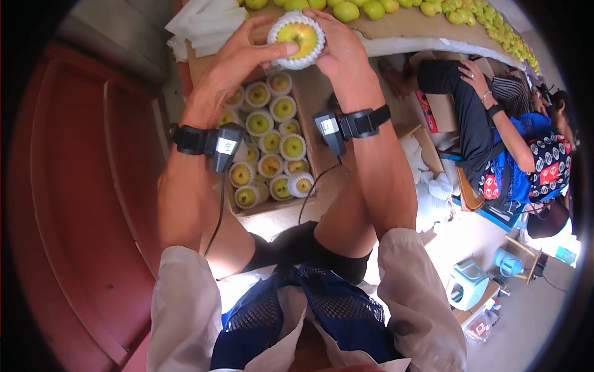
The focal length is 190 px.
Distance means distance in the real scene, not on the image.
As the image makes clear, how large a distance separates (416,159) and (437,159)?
0.087 metres

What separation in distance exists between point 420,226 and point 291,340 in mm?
707

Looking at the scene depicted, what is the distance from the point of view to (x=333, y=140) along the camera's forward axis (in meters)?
0.260

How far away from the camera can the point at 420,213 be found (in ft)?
2.055

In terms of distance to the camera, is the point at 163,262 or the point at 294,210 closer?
the point at 163,262

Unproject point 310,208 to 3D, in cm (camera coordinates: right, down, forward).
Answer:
(6.6, 6.7, 80.7)

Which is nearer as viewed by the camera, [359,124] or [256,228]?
[359,124]

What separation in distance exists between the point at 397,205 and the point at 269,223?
2.055 feet

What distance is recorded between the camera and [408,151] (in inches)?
19.63

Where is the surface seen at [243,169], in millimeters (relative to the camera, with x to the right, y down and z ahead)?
(-159, -70, 566)

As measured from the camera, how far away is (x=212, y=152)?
0.776 feet

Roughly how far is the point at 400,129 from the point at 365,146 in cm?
60.9

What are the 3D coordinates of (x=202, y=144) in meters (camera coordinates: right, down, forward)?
(-0.123, -0.064, 0.226)

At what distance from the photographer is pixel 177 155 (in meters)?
0.214

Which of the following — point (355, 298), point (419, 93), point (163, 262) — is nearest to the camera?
point (163, 262)

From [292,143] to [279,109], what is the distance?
10.9 centimetres

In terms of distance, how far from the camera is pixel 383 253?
9.89 inches

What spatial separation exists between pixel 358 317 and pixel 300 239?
308 mm

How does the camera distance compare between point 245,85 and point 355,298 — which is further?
point 245,85

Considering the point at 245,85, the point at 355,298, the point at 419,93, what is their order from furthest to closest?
the point at 419,93 → the point at 245,85 → the point at 355,298

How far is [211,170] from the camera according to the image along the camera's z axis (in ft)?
0.878

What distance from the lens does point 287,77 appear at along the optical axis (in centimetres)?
48.3

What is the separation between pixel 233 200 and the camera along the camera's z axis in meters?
0.566
